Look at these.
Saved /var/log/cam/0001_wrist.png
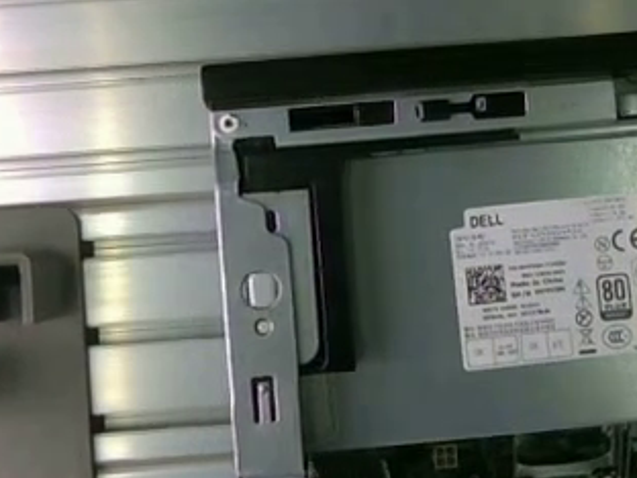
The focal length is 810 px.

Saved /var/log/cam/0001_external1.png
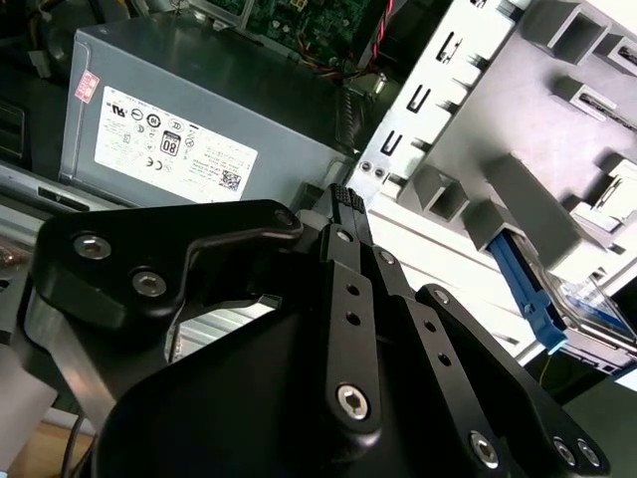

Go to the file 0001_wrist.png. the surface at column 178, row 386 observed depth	37.1cm
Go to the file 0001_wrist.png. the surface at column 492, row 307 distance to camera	21.6cm
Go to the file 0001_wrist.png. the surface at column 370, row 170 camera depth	21.3cm
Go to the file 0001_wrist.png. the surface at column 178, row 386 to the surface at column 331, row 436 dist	17.1cm
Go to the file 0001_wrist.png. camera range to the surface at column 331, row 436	21.5cm
